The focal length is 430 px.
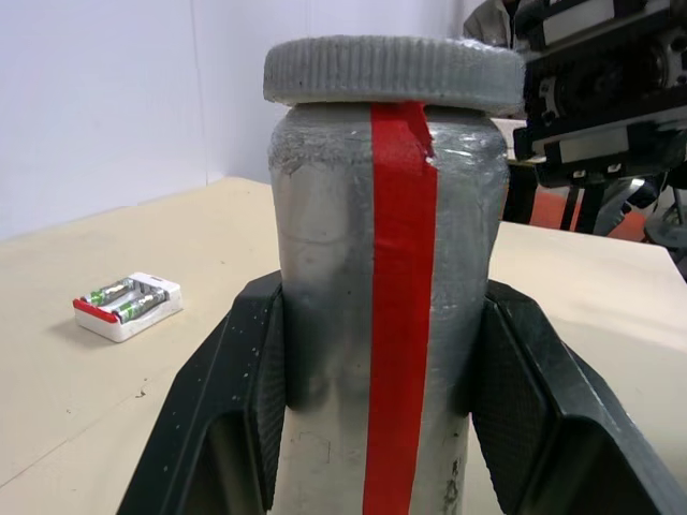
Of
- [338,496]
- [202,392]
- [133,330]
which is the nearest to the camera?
[202,392]

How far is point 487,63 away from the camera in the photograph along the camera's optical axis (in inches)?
2.54

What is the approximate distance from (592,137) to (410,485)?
0.114 meters

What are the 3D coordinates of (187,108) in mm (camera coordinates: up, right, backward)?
(257, -265, -723)

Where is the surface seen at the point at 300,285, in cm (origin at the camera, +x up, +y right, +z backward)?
(-0.5, -0.7, -7.6)

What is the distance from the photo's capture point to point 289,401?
0.085 m

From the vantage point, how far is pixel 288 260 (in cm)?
7.7

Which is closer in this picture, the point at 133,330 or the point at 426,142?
the point at 426,142

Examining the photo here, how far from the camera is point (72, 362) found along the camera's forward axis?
0.308 metres

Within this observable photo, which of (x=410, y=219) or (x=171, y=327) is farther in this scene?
(x=171, y=327)

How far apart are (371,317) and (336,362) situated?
1.2 centimetres

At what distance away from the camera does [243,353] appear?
0.065 m

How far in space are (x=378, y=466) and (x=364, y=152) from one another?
5.7 centimetres

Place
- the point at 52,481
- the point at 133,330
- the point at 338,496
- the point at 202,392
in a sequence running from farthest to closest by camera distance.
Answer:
the point at 133,330 > the point at 52,481 > the point at 338,496 > the point at 202,392

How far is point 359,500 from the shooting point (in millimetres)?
81

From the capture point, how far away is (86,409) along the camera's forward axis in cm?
26.5

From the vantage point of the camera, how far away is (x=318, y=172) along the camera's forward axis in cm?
6.7

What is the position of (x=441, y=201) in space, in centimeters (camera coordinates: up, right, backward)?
(0.9, 1.5, -6.5)

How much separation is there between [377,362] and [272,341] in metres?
0.018

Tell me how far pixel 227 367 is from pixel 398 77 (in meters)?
0.050

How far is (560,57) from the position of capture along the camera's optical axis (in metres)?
0.122

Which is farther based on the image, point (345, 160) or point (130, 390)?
point (130, 390)
